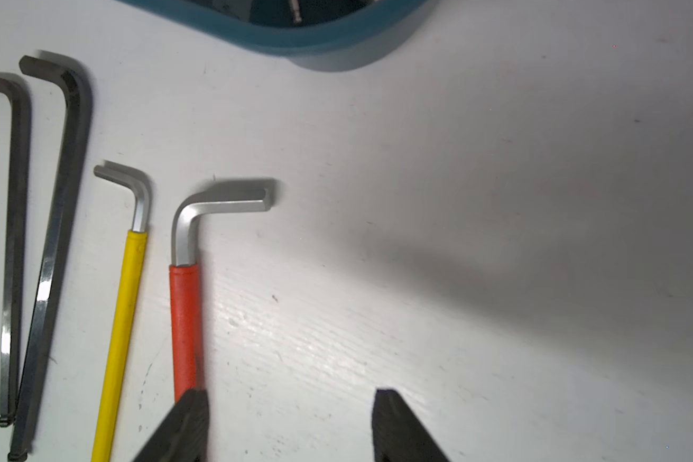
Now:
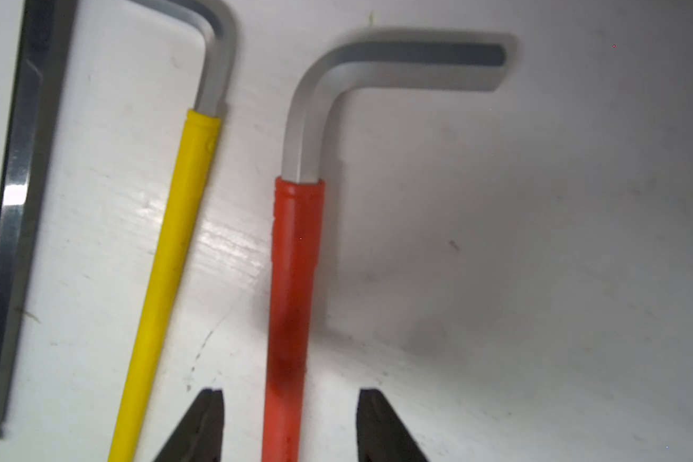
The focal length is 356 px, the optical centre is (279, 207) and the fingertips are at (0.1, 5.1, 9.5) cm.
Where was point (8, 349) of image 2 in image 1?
[38, 382]
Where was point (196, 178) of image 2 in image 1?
[135, 267]
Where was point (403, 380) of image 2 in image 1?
[262, 393]
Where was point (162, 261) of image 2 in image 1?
[119, 318]
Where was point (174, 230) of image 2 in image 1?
[125, 298]
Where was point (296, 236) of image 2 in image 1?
[184, 298]
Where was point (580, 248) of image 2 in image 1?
[342, 296]
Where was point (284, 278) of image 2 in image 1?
[182, 324]
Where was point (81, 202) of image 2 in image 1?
[81, 285]
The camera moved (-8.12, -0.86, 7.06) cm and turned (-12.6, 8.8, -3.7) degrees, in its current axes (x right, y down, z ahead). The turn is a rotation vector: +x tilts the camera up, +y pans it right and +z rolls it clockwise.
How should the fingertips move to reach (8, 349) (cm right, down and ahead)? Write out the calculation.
Same point in image 1: (38, 382)
Lens distortion: small, but non-square pixels can throw off triangulation
Depth ~ 13.6 cm
Right of the camera ~ -10.4 cm
Down from the camera ~ 5.1 cm
From the fingertips = (right, down, depth) - fingertips = (-10.4, 5.1, 13.6) - (0.1, 5.1, 9.5) = (-10.5, 0.0, 4.1) cm
Between the fingers? no
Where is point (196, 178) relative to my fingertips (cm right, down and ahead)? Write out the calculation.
Same point in image 1: (135, 267)
Lens distortion: small
Corrected for the turn = (135, 267) rotated by (12.6, -8.8, 3.7) degrees = (67, 178)
Shift in x = 67 - 196 = -129 px
Pixels from centre = 67 - 279 = -212 px
Depth = (focal length * move right - pixels from centre * move ahead) / shift = (356 * (-8.12) - (-212) * 7.06) / (-129) = (-2890.72 - (-1496.72)) / (-129) = -1394 / (-129) = 10.8 cm
Right of the camera = (x - centre x) * depth / focal length = (196 - 279) * 10.8 / 356 = -2.5 cm
Down from the camera = (y - centre y) * depth / focal length = (178 - 207) * 10.8 / 356 = -0.9 cm
From the fingertips = (right, down, depth) - fingertips = (-2.5, -0.9, 10.8) - (0.1, 5.1, 9.5) = (-2.6, -6.0, 1.3) cm
Between the fingers? no
